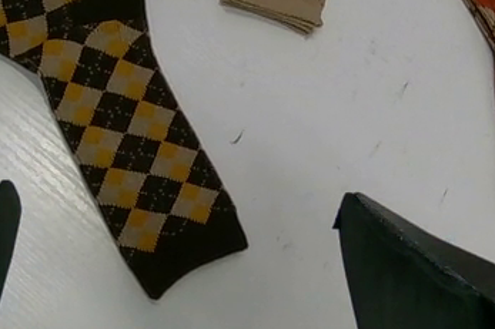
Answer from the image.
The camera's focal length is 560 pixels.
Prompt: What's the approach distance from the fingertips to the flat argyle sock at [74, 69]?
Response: About 175 millimeters.

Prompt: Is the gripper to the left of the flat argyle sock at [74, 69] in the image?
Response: No.

